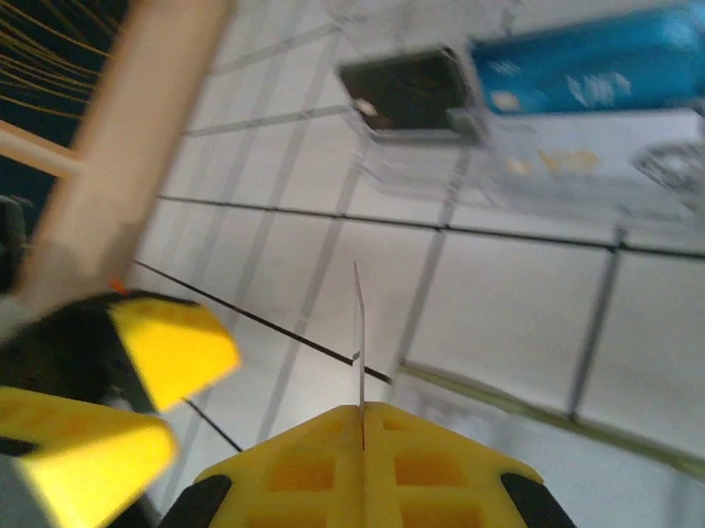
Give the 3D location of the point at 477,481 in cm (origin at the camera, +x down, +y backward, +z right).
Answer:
(3.0, -6.0, 1.8)

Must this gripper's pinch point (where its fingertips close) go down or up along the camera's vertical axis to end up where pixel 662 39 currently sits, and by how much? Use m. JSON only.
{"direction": "up", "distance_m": 0.113}

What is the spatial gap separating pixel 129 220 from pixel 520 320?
2.139 ft

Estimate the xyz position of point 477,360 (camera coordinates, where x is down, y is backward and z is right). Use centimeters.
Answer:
(4.9, -23.2, 6.7)

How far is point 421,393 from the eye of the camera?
9.39 inches

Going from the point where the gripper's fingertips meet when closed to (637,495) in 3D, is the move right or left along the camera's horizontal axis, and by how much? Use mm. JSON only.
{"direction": "right", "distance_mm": 110}

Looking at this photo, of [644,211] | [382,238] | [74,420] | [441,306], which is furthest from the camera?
[382,238]

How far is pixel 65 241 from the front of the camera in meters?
0.640

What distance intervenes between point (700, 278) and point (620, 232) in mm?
37

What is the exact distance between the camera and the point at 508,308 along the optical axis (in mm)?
229

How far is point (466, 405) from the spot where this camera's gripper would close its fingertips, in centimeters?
14.3

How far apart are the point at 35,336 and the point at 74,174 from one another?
555 millimetres

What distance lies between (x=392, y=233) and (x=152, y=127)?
0.559 meters

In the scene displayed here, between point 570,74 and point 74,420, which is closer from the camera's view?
point 74,420

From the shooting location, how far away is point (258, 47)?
0.556m

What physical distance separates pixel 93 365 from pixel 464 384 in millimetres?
185

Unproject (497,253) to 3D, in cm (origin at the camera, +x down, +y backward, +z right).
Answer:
(-0.8, -24.3, 8.1)

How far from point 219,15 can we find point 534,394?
0.786 metres

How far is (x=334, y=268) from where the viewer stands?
0.331 meters

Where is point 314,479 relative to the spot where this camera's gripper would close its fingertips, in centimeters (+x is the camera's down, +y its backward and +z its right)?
(0.0, 2.2, -0.8)

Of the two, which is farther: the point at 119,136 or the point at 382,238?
the point at 119,136

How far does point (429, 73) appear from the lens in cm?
22.3

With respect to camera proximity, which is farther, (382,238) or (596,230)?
(382,238)

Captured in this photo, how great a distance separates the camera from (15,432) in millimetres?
129

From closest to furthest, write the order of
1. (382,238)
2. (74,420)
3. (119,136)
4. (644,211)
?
(74,420) < (644,211) < (382,238) < (119,136)

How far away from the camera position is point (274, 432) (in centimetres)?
32.2

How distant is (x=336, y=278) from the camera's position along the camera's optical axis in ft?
1.071
